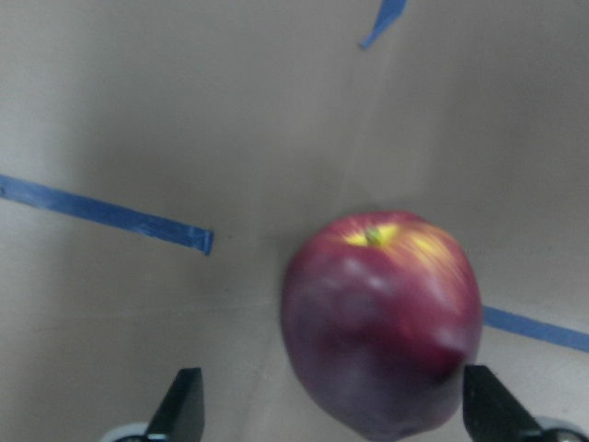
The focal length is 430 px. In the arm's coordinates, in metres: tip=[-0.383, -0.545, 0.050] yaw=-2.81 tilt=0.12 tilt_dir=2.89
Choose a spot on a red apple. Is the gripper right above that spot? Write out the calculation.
Red apple: at (381, 313)
Going straight down, the gripper lands at: (313, 322)
Offset right in the picture ≈ 0.023 m
Offset up in the picture ≈ 0.018 m
Picture right, in the arm's axes = (cos(yaw), sin(yaw)) = (cos(-2.81), sin(-2.81)) = (-0.946, -0.326)
Picture up, in the arm's axes = (-sin(yaw), cos(yaw)) = (0.326, -0.946)
Move = offset right × picture right + offset up × picture up = 0.023 × (-0.946, -0.326) + 0.018 × (0.326, -0.946) = (-0.016, -0.025) m
Target = tip + move = (-0.383, -0.545) + (-0.016, -0.025) = (-0.399, -0.570) m
Length of the move = √((-0.016)² + (-0.025)²) = 0.030 m
Lined up (within 0.02 m)? 0.030 ≥ 0.02, so no
